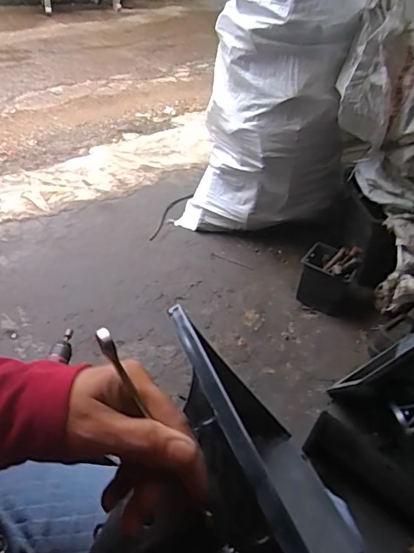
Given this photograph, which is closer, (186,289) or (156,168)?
(186,289)

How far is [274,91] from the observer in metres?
1.253

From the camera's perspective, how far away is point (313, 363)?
120.7cm

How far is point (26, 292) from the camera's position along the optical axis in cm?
124.0

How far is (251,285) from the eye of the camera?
4.527ft

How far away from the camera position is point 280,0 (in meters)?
1.169

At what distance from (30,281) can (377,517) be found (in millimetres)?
960

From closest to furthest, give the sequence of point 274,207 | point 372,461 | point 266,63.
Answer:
point 372,461 → point 266,63 → point 274,207

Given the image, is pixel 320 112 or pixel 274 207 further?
pixel 274 207

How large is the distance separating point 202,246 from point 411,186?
600 millimetres

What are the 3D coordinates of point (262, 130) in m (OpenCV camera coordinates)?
(0.149, -0.404, 1.295)

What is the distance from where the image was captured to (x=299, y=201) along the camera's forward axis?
1504 mm

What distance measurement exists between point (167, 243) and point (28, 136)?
1.283 m

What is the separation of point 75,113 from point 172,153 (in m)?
0.991

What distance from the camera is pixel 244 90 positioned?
1305 mm

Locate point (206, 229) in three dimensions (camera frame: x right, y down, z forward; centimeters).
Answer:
(-0.6, -15.9, 156.1)

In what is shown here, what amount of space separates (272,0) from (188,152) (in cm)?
94.5

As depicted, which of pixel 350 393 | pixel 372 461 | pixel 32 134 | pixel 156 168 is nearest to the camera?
pixel 372 461

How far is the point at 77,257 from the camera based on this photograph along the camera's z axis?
1381 millimetres

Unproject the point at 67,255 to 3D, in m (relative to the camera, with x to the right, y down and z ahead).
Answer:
(-0.424, -0.066, 1.382)

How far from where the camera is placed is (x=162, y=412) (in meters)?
0.290

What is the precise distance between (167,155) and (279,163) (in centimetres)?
79.5
